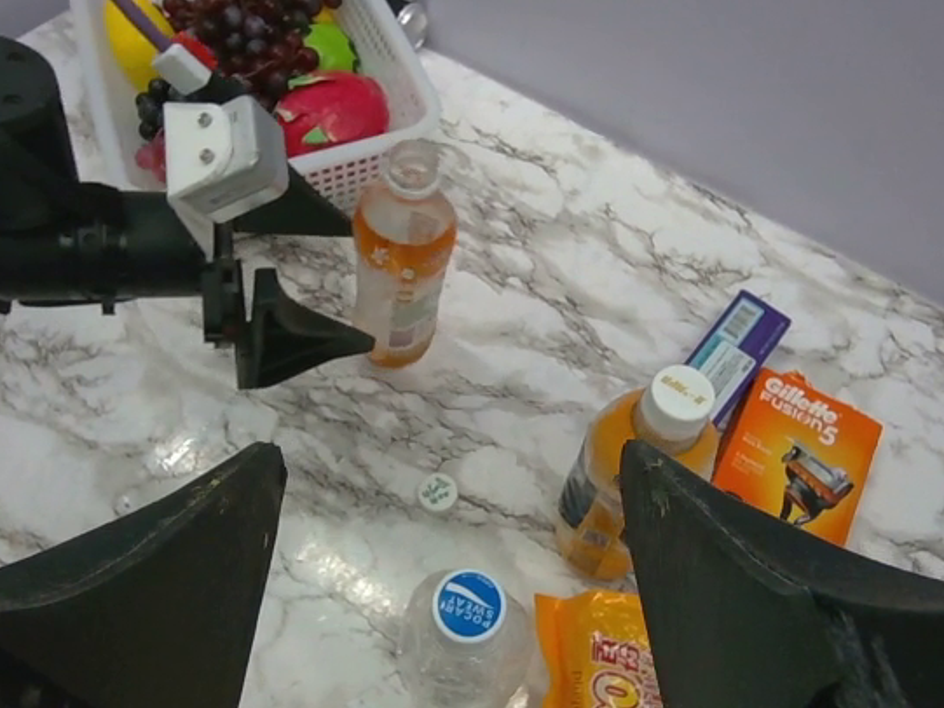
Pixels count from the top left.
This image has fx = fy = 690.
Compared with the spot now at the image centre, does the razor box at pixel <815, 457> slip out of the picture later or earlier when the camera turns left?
earlier
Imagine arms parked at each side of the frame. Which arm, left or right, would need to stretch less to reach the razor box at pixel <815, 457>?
right
